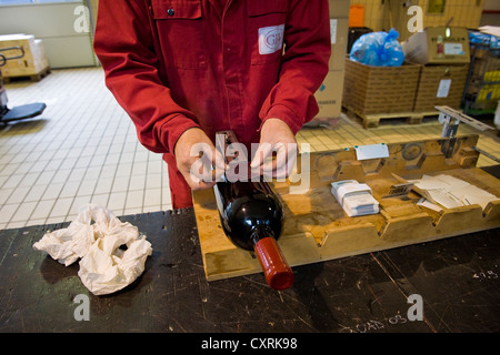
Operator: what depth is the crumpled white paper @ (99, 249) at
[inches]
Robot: 31.4 inches
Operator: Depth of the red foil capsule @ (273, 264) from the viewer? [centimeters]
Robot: 63.8 centimeters
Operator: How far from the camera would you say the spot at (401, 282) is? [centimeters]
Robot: 76.4 centimeters
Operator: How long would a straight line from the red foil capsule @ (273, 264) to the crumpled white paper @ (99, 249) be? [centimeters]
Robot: 36.0 centimeters
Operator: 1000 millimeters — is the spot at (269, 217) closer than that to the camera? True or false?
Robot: True
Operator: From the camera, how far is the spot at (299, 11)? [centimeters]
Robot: 87.4 centimeters
